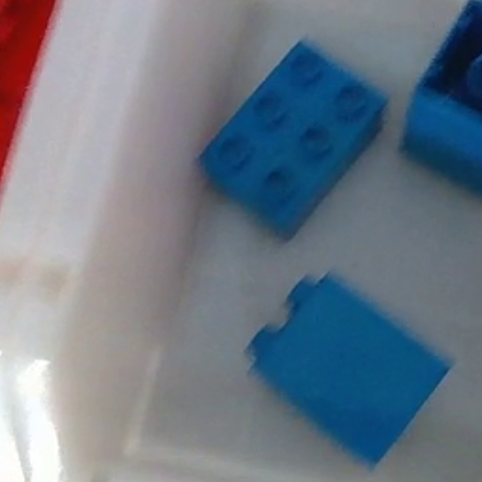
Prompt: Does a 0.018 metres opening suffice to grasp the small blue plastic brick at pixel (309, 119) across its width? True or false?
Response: false

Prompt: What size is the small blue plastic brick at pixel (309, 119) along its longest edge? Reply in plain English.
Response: A ruler laid along the small blue plastic brick at pixel (309, 119) would read about 0.048 metres.

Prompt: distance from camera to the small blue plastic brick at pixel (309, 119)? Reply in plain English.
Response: The depth of the small blue plastic brick at pixel (309, 119) is 0.206 metres.

